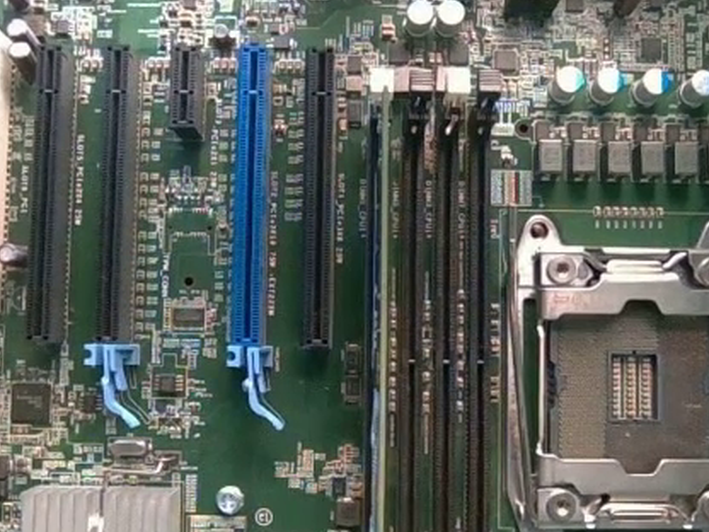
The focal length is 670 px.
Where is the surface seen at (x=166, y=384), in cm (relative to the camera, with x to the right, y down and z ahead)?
(-5.7, 3.6, 20.0)

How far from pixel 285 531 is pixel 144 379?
0.063m

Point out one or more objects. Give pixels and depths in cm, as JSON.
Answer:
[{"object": "processor socket", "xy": [634, 386], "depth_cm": 20.0}]

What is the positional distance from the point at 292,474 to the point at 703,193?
0.504 feet

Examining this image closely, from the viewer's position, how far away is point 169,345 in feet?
0.666

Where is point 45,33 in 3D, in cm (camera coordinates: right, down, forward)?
(-9.7, -7.3, 21.5)

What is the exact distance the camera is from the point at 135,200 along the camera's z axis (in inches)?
8.18

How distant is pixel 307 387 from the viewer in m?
0.201

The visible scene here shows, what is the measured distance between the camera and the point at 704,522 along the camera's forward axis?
0.627ft

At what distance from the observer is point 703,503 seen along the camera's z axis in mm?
192

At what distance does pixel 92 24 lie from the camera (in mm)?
217

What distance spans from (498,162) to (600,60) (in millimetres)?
47

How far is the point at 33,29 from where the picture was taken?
212 mm

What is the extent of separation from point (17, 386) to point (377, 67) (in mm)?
148

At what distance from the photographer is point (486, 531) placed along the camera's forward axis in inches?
7.59
